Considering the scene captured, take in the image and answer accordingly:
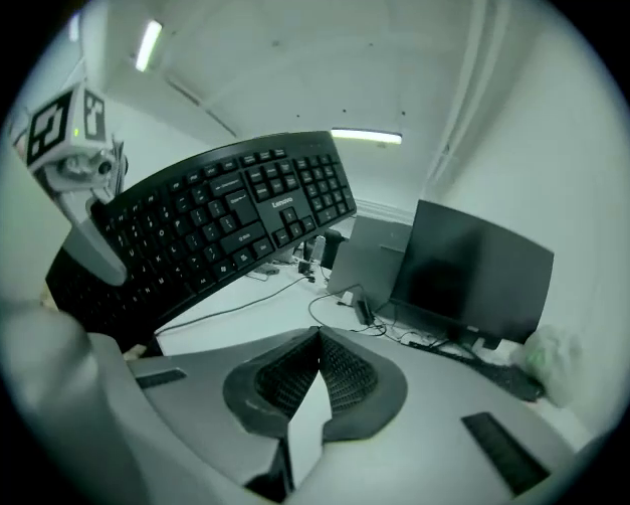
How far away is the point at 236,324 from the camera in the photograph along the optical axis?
305 millimetres

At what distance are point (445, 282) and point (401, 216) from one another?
9.954ft

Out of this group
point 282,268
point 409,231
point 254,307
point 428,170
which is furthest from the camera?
point 428,170

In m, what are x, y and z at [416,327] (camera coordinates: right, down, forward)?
(0.392, 0.292, 0.487)

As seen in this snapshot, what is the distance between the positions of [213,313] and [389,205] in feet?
10.875

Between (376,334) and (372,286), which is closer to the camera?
(376,334)

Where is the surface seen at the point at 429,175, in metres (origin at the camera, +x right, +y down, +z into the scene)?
(2.310, -1.558, 2.420)

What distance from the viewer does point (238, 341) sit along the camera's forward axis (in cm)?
25.7

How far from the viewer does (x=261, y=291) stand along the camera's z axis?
0.517 m

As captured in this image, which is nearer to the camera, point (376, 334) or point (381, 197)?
point (376, 334)

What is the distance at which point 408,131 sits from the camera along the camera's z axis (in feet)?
6.589

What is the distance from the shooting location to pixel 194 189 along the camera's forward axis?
11.9cm

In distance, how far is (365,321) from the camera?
1.526 ft

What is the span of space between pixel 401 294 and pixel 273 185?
48.0 cm

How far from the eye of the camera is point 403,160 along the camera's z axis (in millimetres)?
2609

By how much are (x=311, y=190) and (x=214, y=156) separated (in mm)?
117

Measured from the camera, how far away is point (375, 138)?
2003 mm

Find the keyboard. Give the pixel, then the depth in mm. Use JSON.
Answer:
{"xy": [226, 220], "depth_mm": 136}
